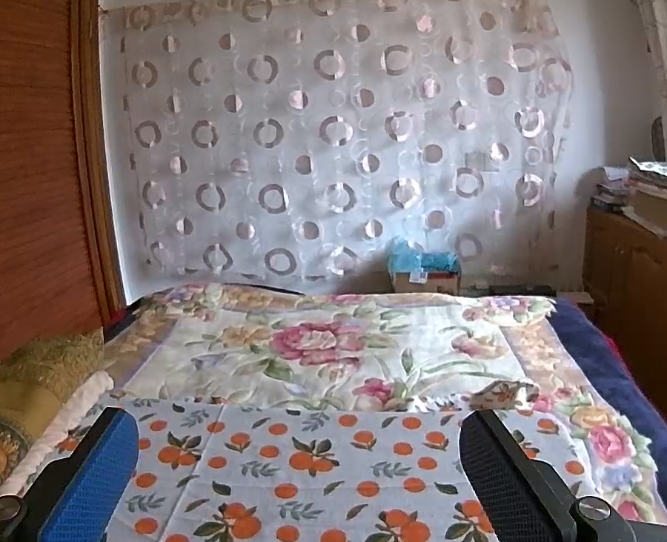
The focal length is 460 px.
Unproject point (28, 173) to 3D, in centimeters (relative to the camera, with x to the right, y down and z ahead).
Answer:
(-78.2, -26.3, 98.6)

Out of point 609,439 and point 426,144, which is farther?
point 426,144

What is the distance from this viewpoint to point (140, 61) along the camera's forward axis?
1995 millimetres

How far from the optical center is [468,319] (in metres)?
1.36

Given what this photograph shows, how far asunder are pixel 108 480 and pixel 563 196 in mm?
2302

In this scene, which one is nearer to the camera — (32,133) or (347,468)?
(347,468)

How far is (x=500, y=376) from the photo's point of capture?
3.408ft

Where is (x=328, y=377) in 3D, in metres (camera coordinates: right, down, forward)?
(-0.010, 0.251, 1.076)

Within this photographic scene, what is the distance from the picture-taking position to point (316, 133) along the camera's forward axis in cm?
206.7

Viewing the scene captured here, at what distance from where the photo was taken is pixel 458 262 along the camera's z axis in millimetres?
2134

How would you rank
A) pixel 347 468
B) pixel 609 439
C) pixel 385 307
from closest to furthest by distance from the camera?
1. pixel 347 468
2. pixel 609 439
3. pixel 385 307

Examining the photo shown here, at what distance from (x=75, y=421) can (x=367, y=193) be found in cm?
183.8

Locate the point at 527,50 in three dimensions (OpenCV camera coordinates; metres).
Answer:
(0.924, -1.038, 1.856)

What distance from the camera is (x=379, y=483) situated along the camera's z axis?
0.37m

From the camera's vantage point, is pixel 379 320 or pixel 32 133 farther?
pixel 379 320

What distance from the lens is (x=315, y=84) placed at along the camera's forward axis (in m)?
2.00

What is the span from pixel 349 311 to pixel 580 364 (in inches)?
28.71

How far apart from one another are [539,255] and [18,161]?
7.062 ft

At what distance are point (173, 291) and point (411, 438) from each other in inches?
50.60

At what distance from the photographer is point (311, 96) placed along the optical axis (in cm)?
201.9

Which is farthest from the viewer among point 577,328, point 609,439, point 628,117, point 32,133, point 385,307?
point 628,117

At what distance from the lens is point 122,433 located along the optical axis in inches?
4.08

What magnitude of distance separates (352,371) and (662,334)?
1.23m
